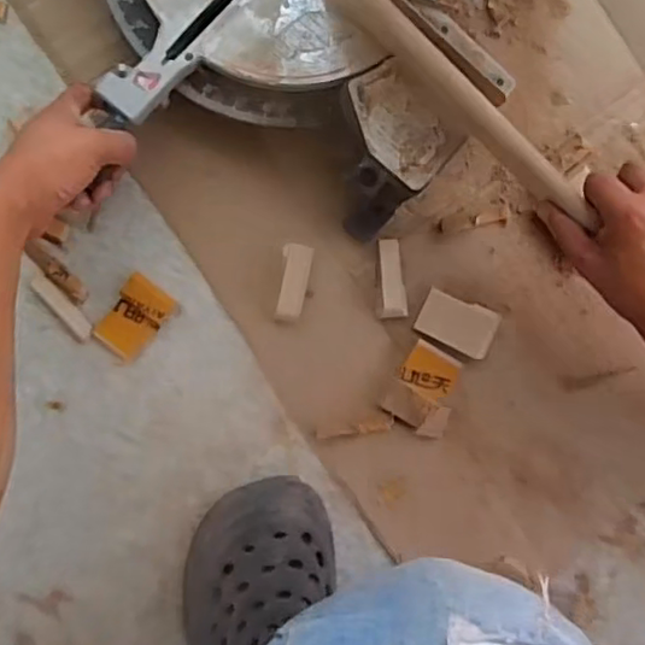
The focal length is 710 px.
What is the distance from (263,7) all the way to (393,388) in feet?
1.143

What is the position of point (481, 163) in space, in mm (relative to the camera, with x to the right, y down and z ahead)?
(151, -151, 648)

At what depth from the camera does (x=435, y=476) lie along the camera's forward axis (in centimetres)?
67.0

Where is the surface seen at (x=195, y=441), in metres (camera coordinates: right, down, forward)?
(-0.108, 0.098, 0.668)

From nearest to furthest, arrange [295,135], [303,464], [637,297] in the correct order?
[637,297] → [295,135] → [303,464]

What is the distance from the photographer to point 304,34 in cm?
54.6

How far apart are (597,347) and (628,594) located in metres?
0.230

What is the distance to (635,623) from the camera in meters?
0.701

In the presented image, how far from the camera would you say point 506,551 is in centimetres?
67.2

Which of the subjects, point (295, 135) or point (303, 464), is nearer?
point (295, 135)

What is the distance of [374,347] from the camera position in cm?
65.4

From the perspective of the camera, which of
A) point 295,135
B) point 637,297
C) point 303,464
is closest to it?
point 637,297

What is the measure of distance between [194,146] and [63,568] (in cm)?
36.7

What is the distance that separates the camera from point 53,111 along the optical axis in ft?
1.752

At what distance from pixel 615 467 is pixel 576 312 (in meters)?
0.149

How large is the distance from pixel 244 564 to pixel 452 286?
288mm

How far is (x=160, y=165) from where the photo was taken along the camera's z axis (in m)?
0.617

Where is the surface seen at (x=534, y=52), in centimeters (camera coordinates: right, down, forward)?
(20.2, -25.7, 62.9)

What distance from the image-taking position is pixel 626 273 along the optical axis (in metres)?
0.483

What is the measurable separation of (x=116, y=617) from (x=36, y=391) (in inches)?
7.98

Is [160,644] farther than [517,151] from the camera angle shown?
Yes

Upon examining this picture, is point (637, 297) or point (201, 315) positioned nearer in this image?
point (637, 297)

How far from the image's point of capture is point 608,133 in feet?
2.100
